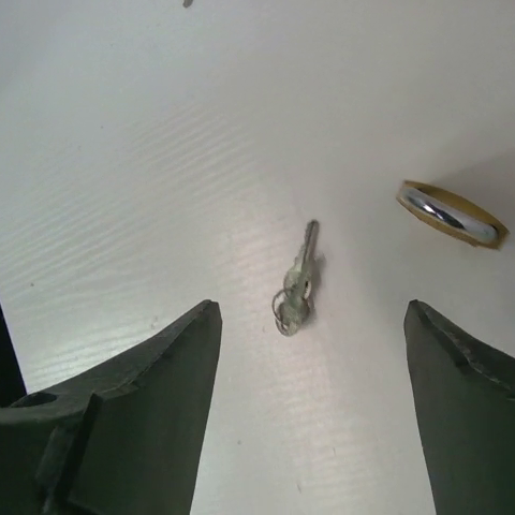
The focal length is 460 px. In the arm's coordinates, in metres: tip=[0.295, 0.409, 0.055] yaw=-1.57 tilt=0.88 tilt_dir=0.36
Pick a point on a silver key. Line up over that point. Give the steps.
Silver key: pixel (293, 310)
Where the gripper would land: (356, 290)
Offset right in the image: about -0.027 m
Offset up in the image: about -0.010 m
Image right, in the arm's axes = (cos(yaw), sin(yaw)) = (cos(-1.57), sin(-1.57)) = (0.001, -1.000)
Image up, in the arm's axes = (-sin(yaw), cos(yaw)) = (1.000, 0.001)
Move = offset right * image right + offset up * image up = -0.027 * (0.001, -1.000) + (-0.010) * (1.000, 0.001) = (-0.010, 0.027) m
Goal = tip + move = (0.295, 0.409) + (-0.010, 0.027) = (0.285, 0.436) m
Distance to move = sqrt((-0.010)^2 + 0.027^2) = 0.029 m
Lined up to begin with (within 0.02 m)? 0.029 >= 0.02, so no
